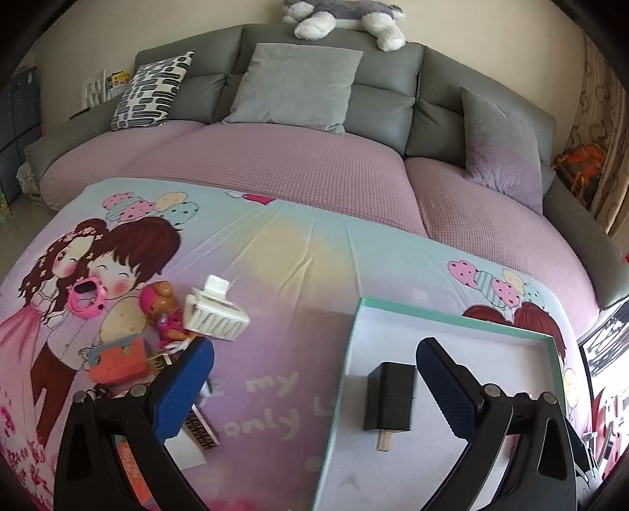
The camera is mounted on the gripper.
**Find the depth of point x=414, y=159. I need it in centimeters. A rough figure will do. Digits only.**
76

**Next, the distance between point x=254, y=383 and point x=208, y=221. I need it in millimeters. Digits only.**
222

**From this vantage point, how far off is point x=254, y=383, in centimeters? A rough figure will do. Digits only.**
18

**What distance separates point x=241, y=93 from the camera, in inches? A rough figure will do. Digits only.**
25

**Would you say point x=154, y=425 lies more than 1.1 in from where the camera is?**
yes

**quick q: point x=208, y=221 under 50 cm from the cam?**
yes

